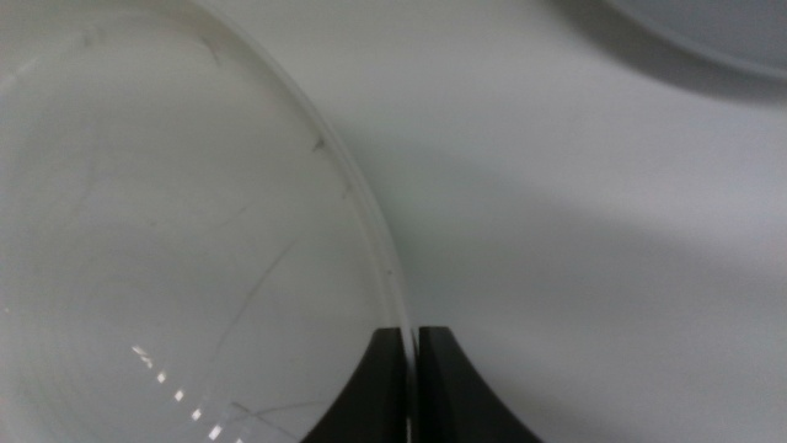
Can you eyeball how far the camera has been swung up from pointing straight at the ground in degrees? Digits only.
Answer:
8
